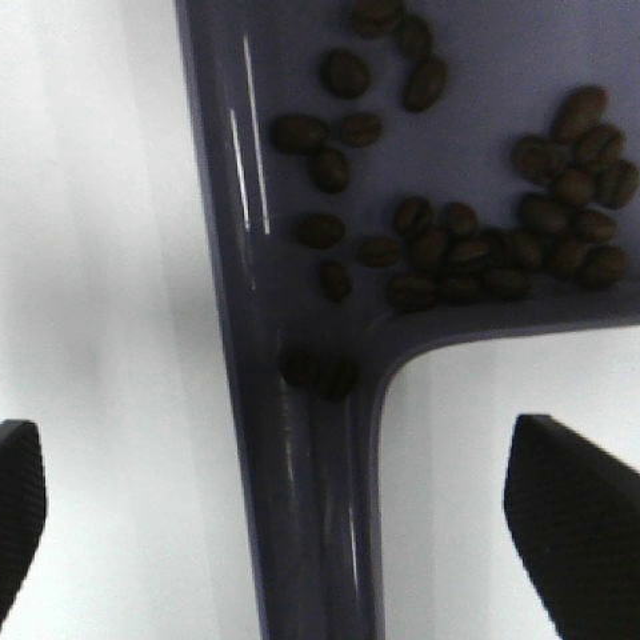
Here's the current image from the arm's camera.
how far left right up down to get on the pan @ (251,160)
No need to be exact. left by 4mm, up by 49mm
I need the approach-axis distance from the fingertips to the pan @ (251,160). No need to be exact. roughly 39mm
